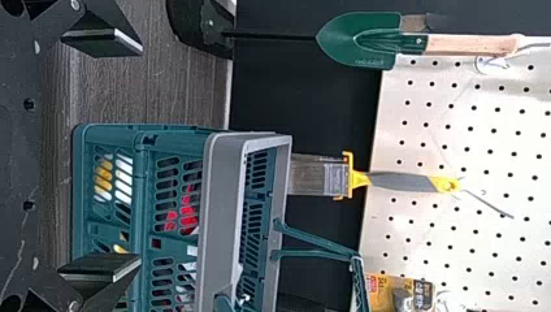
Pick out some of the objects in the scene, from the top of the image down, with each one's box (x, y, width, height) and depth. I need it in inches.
black plastic object: [166, 0, 68, 58], 15.8 in
green garden trowel: [224, 12, 298, 58], 13.2 in
metal pegboard hook: [474, 42, 77, 33], 15.2 in
white pegboard: [360, 49, 191, 263], 15.9 in
teal plastic basket: [73, 125, 203, 187], 8.9 in
yellow item: [94, 160, 19, 34], 9.7 in
yellow packaged tool: [365, 274, 70, 38], 14.4 in

